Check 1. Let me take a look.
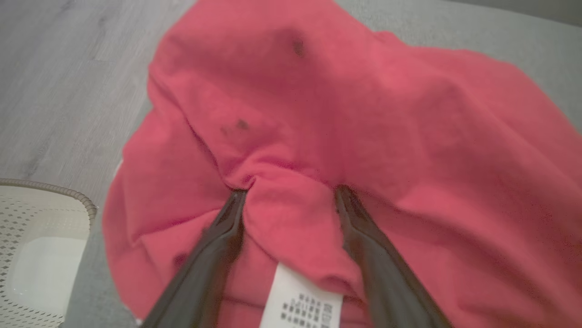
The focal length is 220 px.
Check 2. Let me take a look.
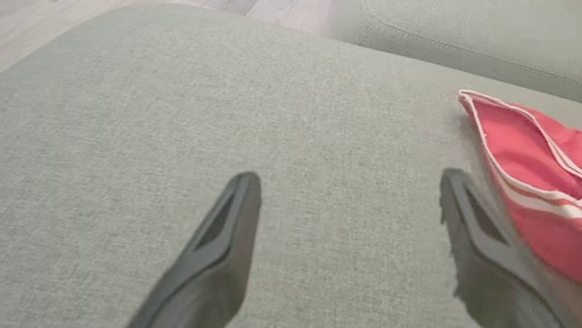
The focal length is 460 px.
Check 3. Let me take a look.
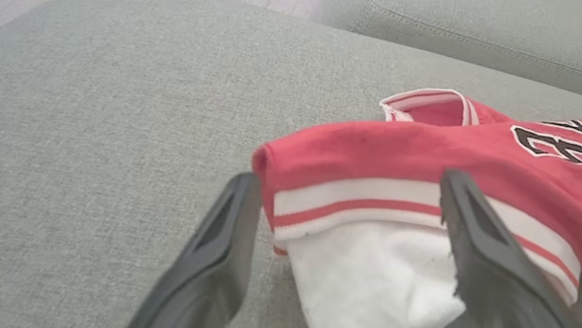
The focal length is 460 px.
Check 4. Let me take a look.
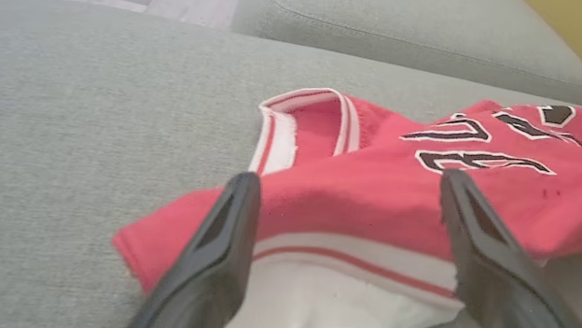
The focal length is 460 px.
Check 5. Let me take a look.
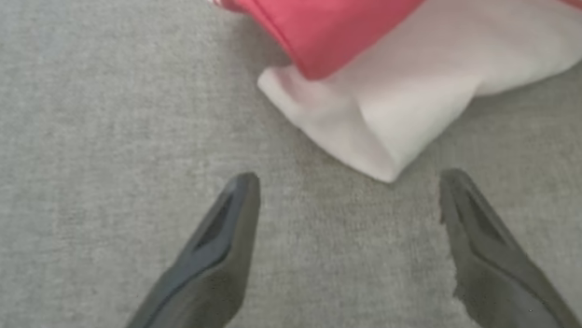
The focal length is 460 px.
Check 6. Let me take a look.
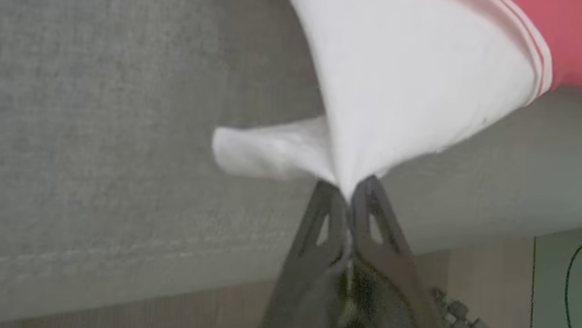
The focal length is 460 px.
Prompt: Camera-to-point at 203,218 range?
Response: 16.9 centimeters.

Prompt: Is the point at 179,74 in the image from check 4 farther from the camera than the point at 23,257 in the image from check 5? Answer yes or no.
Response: Yes.

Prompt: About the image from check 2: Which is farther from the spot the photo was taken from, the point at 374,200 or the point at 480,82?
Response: The point at 480,82.

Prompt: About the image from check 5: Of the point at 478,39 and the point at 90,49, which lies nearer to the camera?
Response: The point at 478,39.

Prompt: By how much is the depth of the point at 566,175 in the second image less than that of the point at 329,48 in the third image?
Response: 8.0 centimeters.

